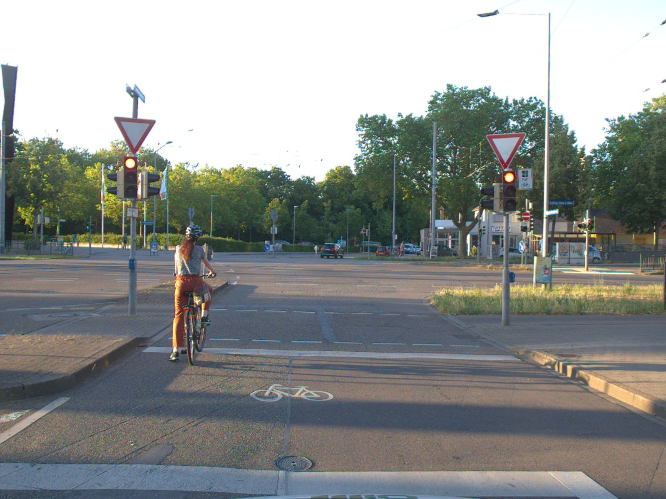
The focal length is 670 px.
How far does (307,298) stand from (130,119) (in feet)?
25.1

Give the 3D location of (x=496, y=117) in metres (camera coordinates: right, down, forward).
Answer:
(16.58, -12.75, 68.19)

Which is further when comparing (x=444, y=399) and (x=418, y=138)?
(x=418, y=138)

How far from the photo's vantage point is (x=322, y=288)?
2358 centimetres

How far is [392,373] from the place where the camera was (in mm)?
8597

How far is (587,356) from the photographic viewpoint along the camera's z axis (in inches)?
373

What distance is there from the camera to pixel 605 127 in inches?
2891

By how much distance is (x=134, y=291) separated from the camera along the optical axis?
20754 millimetres

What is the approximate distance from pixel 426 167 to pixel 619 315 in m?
49.5

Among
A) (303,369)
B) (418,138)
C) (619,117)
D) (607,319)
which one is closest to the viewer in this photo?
(303,369)

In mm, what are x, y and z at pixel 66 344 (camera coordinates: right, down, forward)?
(-3676, 1256, 9265)

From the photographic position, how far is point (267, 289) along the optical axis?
73.4ft

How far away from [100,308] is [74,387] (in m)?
8.78

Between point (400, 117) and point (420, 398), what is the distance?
62839mm

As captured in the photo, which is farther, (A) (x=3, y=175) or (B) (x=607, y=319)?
(A) (x=3, y=175)

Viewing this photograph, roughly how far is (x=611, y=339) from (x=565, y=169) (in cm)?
5035

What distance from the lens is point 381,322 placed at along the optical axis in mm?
14166

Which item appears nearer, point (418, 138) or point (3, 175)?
point (3, 175)

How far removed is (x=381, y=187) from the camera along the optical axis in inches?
2825

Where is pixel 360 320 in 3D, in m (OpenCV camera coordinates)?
(0.58, 1.46, 14.47)

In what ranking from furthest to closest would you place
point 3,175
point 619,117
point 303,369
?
point 619,117 > point 3,175 > point 303,369

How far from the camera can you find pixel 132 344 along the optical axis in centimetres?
974

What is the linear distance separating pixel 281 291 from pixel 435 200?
40622 millimetres
